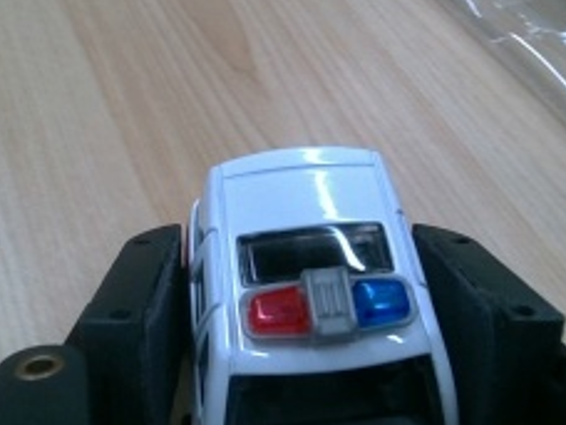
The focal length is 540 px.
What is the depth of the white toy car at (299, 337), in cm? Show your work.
Real span ≈ 3.5 cm
Endpoints: (194, 341), (440, 334)
Span in the image = √((440 - 194)² + (341 - 334)²) = 246 px
Distance from the camera = focal length · real span / span in the image = 540 · 3.5 / 246 = 7.7 cm
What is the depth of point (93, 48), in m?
0.161
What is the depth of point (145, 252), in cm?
8.9
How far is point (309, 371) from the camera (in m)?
0.072
